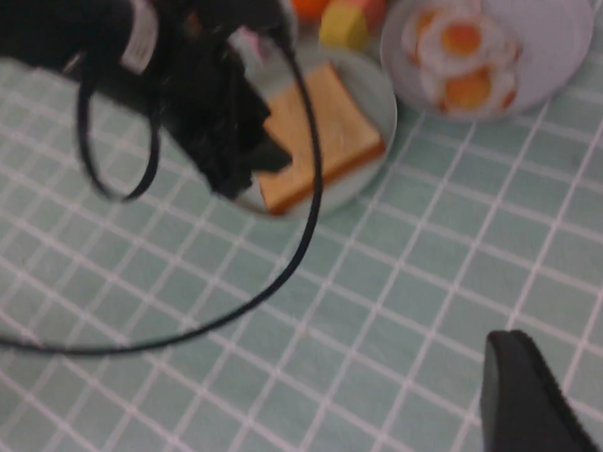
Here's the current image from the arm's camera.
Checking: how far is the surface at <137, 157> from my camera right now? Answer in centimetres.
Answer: 61.6
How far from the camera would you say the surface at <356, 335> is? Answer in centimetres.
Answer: 44.1
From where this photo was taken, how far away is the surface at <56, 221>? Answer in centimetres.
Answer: 61.2
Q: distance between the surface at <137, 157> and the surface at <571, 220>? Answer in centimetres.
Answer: 42.9
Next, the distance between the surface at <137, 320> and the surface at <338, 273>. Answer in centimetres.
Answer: 18.7
